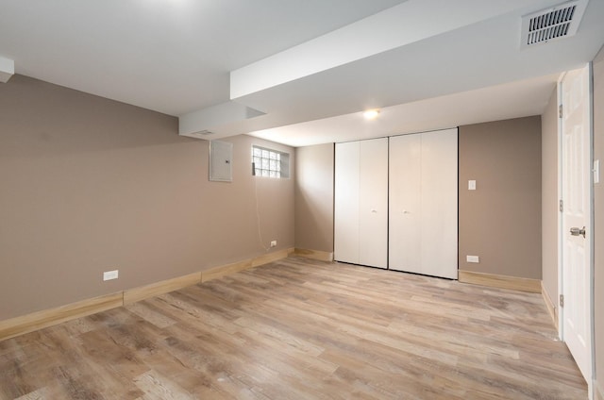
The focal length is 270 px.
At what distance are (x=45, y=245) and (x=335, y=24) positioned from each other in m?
3.09

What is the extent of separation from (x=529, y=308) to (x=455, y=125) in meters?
2.45

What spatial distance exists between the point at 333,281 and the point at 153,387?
102 inches

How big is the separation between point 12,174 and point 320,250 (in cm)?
425

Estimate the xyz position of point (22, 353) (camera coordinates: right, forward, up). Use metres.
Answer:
(-2.14, 2.07, -1.17)

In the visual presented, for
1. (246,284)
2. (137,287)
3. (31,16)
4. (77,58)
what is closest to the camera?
(31,16)

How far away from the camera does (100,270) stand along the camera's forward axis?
9.36ft

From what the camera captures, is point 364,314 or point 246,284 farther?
point 246,284

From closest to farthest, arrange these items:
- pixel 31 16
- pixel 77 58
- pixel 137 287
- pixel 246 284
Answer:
pixel 31 16
pixel 77 58
pixel 137 287
pixel 246 284

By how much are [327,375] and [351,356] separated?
0.30m

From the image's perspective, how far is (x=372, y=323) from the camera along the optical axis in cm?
260

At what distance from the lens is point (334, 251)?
5117 mm

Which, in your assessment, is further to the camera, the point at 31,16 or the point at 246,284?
the point at 246,284

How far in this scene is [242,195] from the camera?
14.7ft

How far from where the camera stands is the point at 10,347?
214 cm

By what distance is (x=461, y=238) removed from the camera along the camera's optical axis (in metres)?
3.89

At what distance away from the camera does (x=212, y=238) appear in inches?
158

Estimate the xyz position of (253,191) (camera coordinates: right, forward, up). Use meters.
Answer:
(-0.84, 4.68, 0.14)

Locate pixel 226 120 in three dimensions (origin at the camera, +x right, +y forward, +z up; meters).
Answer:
(-0.86, 3.06, 0.90)

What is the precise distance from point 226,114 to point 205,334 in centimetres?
225

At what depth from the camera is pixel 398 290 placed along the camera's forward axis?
352cm

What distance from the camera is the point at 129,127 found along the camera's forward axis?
3068mm

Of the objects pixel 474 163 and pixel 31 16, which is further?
pixel 474 163
